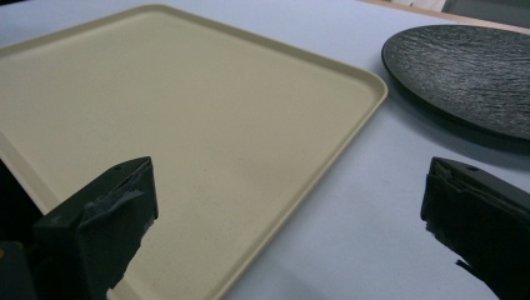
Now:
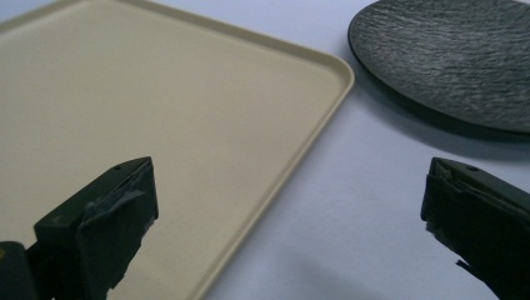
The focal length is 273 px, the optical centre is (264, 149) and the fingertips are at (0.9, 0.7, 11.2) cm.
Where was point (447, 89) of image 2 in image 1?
[473, 106]
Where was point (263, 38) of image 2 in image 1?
[304, 52]
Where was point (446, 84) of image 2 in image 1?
[472, 102]
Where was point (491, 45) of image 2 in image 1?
[514, 73]
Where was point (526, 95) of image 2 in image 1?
out of view
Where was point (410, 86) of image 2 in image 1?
[439, 101]
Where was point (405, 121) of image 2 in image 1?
[433, 131]
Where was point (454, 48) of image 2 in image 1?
[478, 73]
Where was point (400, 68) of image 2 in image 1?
[429, 86]
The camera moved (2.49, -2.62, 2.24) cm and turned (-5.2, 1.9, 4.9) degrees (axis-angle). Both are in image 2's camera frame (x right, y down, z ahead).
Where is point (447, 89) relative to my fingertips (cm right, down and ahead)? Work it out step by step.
Same point in image 1: (473, 106)
Lens distortion: small
Without the rotation = (473, 106) rotated by (5.2, -1.9, -4.9) degrees = (458, 64)
Parallax in y = 64 - 89 = -25 px
Pixels from centre = 64 - 149 = -85 px
Depth = (focal length * move down - pixels from centre * move ahead) / parallax = (273 * (-2.62) - (-85) * 2.24) / (-25) = (-715.26 - (-190.4)) / (-25) = -524.86 / (-25) = 21.0 cm
Right of the camera: about 14.3 cm
Down from the camera: about -4.7 cm
From the fingertips = (right, down, depth) - fingertips = (14.3, -4.7, 21.0) - (0.9, 0.7, 11.2) = (13.4, -5.4, 9.8) cm
Is that point where the fingertips would close? no
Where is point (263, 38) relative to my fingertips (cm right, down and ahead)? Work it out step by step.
Same point in image 1: (304, 52)
Lens distortion: small
Without the rotation = (304, 52) rotated by (5.2, -1.9, -4.9) degrees = (286, 21)
Parallax in x = 286 - 263 = 23 px
Pixels from centre = 286 - 264 = 22 px
Depth = (focal length * move right - pixels from centre * move ahead) / parallax = (273 * 2.49 - 22 * 2.24) / 23 = (679.77 - 49.28) / 23 = 630.49 / 23 = 27.4 cm
Right of the camera: about -0.1 cm
Down from the camera: about -11.3 cm
From the fingertips = (right, down, depth) - fingertips = (-0.1, -11.3, 27.4) - (0.9, 0.7, 11.2) = (-1.0, -12.0, 16.2) cm
Is that point where the fingertips would close? no
